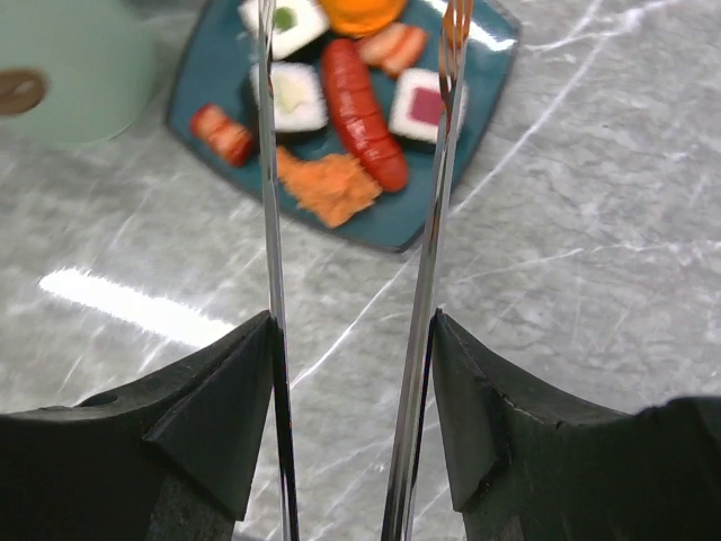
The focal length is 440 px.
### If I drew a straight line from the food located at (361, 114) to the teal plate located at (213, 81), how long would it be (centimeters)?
About 9.3 centimeters apart.

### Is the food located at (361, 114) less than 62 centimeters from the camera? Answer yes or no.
Yes

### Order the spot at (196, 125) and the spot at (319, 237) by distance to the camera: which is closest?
The spot at (196, 125), by the look of it.

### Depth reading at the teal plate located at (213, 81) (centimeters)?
Maybe 26.7 centimeters.

